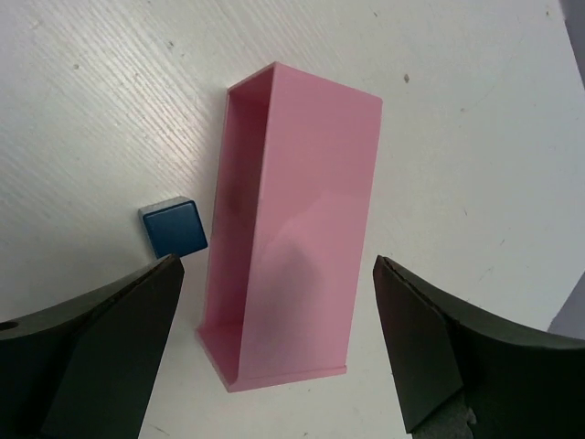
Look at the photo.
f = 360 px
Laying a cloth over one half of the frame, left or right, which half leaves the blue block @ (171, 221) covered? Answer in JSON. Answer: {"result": "left"}
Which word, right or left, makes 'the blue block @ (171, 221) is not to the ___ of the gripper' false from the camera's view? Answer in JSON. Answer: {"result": "left"}
